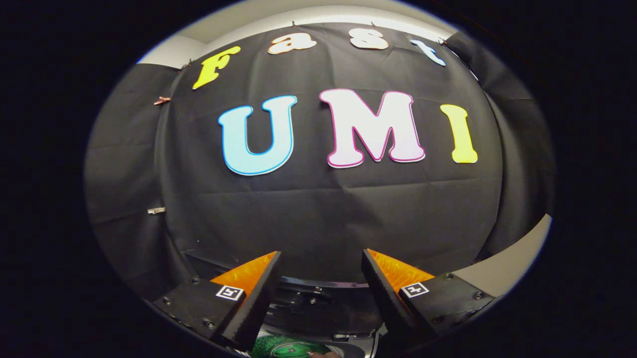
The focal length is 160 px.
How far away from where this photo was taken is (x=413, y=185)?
504 millimetres

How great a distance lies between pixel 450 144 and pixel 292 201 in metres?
0.66

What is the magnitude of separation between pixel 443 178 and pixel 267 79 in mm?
812

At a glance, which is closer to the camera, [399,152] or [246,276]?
[246,276]

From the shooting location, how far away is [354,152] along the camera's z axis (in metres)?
0.50

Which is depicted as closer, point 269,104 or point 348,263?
point 269,104

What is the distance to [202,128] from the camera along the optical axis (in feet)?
1.68

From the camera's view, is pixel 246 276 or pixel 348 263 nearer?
pixel 246 276

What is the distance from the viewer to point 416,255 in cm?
51.8

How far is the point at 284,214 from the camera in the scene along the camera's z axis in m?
0.53

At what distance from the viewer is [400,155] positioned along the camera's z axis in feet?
1.64

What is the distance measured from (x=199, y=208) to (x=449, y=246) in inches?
43.36

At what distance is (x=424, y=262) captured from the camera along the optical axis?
0.52 metres

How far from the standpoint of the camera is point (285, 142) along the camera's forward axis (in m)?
0.51

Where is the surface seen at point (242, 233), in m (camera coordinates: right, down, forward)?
(-0.303, 0.208, 0.544)

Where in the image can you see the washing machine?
[318, 303]

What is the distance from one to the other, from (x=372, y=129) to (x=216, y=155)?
578 mm

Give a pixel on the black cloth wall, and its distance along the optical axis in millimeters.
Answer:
[323,209], 526 millimeters

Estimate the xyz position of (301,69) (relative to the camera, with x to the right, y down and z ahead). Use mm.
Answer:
(-80, -522, 477)
